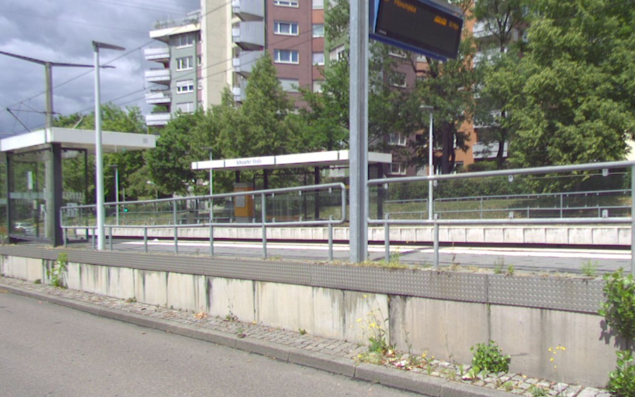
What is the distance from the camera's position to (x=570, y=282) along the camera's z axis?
417 cm

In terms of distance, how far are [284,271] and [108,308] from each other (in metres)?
4.41

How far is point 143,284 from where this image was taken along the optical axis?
981 centimetres

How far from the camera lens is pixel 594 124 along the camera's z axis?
20.8 metres

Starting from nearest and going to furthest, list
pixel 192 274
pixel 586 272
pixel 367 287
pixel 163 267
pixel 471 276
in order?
pixel 586 272, pixel 471 276, pixel 367 287, pixel 192 274, pixel 163 267

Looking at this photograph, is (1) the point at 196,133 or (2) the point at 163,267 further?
(1) the point at 196,133

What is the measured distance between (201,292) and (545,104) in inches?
800

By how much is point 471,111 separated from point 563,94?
11.0 m

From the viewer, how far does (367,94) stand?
617 cm

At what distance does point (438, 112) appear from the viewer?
3568 centimetres

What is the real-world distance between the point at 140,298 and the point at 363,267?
541 cm

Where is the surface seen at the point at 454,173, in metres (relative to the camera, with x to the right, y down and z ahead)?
(1.30, -0.23, 5.12)

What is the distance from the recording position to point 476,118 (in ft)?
116

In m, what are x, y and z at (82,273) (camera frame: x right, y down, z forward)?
(-4.66, 1.48, 11.81)

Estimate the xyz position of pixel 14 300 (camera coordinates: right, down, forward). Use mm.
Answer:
(-6145, 2051, 12208)

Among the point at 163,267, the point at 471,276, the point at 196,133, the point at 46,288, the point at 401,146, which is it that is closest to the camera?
the point at 471,276

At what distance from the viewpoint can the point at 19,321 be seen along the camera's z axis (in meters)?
9.43

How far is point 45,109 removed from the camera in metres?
30.9

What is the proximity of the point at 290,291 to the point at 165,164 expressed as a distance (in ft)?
132

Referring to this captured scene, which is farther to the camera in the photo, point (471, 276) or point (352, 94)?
point (352, 94)

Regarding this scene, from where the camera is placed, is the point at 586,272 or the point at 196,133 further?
the point at 196,133

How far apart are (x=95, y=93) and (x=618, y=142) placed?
18439mm

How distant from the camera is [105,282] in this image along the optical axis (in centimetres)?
1099
